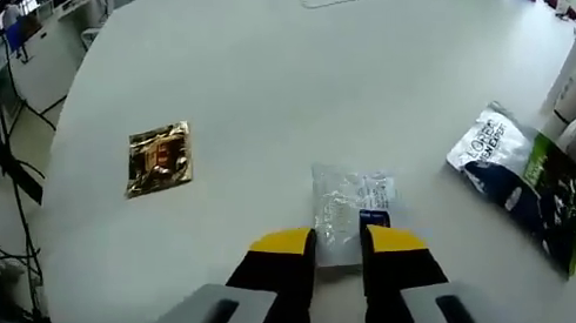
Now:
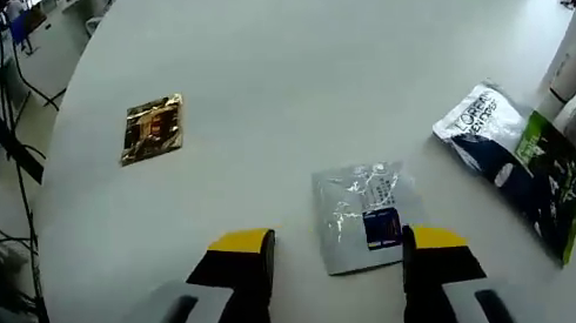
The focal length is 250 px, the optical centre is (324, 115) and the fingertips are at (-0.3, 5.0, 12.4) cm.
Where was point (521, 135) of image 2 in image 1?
[528, 158]
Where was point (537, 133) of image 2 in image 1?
[543, 154]
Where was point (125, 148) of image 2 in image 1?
[130, 179]
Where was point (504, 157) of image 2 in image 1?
[513, 182]
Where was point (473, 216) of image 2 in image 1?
[483, 240]
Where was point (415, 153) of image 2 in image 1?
[428, 182]
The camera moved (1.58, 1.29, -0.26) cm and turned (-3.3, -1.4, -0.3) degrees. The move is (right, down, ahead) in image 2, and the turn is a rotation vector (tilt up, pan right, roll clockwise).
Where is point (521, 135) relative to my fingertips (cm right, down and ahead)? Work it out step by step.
In image 1: (528, 158)
Lens distortion: too large to triangulate
Estimated depth ~ 16.4 cm
Right of the camera ~ 16.8 cm
Down from the camera ~ 1.8 cm
Offset = (right, down, depth) - fingertips = (16.8, 1.8, 16.4) - (-0.3, 5.0, 12.4) = (17.1, -3.2, 4.0) cm
Between the fingers? no
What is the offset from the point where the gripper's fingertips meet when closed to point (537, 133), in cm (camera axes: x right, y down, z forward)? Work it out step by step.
In image 1: (543, 154)
Lens distortion: too large to triangulate
Estimated depth ~ 16.5 cm
Right of the camera ~ 19.5 cm
Down from the camera ~ 1.7 cm
Offset = (right, down, depth) - fingertips = (19.5, 1.7, 16.5) - (-0.3, 5.0, 12.4) = (19.8, -3.3, 4.1) cm
Between the fingers? no
